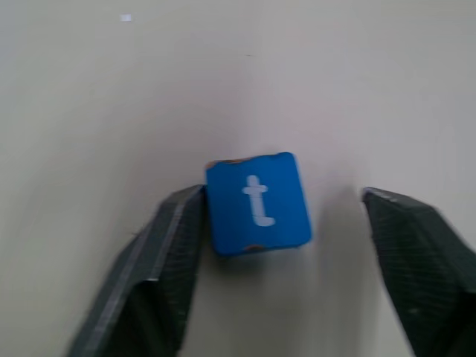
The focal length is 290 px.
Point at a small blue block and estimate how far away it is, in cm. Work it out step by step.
Position in the image: (256, 204)
Opposite edges: (210, 210), (303, 197)
Size in pixels = √((303 - 210)² + (210 - 197)²) = 94 px
Physical size ≈ 3.0 cm
Depth = focal length · physical size / size in pixels = 290 · 3.0 / 94 = 9.3 cm
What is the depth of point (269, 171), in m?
0.10
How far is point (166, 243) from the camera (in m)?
0.07
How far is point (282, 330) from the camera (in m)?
0.09
